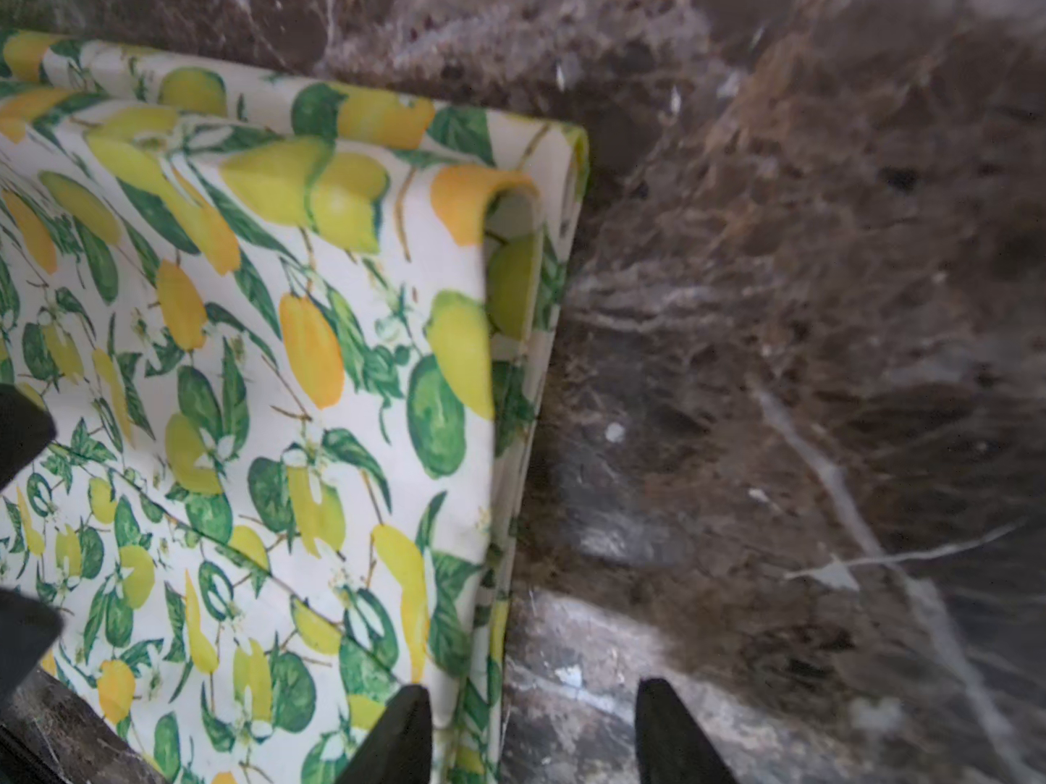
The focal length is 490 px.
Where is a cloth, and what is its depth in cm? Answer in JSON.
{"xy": [252, 263], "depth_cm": 10.4}
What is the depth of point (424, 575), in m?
0.105
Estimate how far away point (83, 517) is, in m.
0.188
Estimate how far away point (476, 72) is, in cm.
9.6
